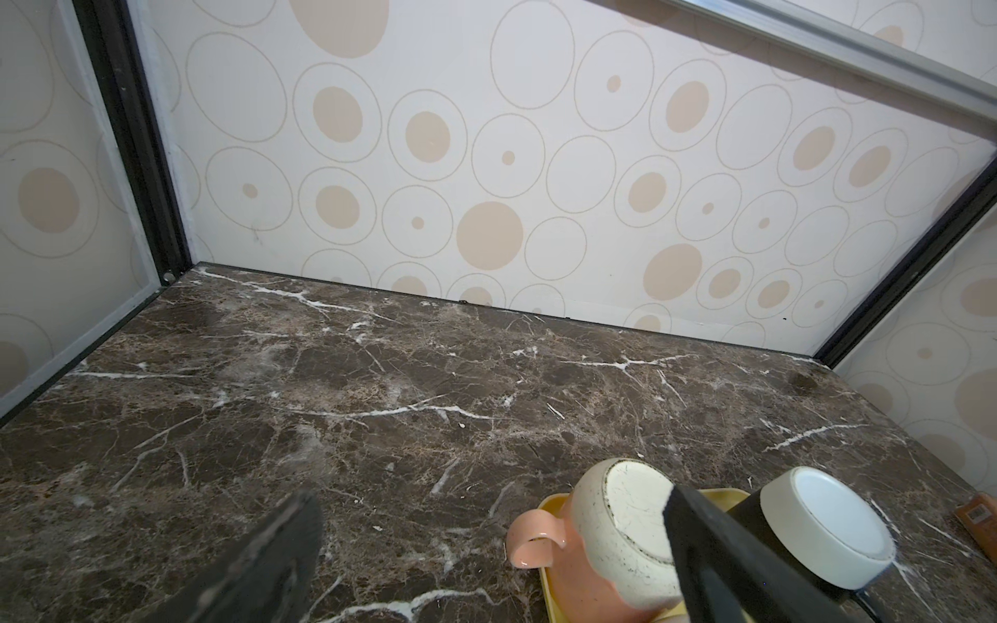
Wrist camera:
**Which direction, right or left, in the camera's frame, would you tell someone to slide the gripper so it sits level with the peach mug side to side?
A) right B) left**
A

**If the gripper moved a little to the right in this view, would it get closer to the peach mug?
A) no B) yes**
B

